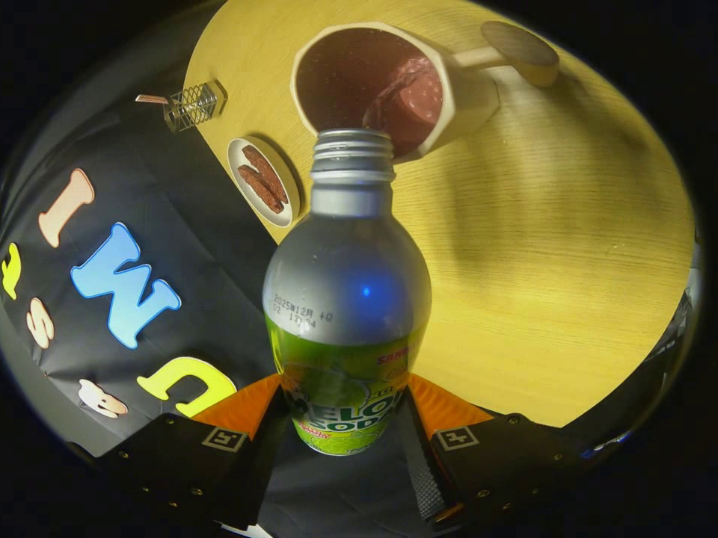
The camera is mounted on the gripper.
[request] Which lies at a shorter distance from the camera: the spot at pixel (176, 297) or the spot at pixel (308, 321)? Tell me briefly.
[reply] It looks like the spot at pixel (308, 321) is nearer.
[request] From the camera, how far is the spot at pixel (345, 289)? Tell me briefly.
[reply] About 0.073 m.
[request] Which is farther from the spot the photo was taken from, the spot at pixel (313, 268) or the spot at pixel (413, 184)? Tell me briefly.
[reply] Farther: the spot at pixel (413, 184)
[request] How much distance separates the camera from the spot at pixel (355, 260)? Tell me briefly.
[reply] Maybe 0.075 m.
[request] What's the camera depth reading for the spot at pixel (504, 183)? Tell me briefly.
[reply] The spot at pixel (504, 183) sits about 0.181 m away.
[request] What is the distance between the spot at pixel (345, 289) and the spot at pixel (413, 184), measured point to point? Tell me briefly.
[reply] They're about 0.219 m apart.
[request] What's the 3D distance the spot at pixel (308, 321) to the spot at pixel (504, 183)? Tell me briefly.
[reply] I get 0.212 m.
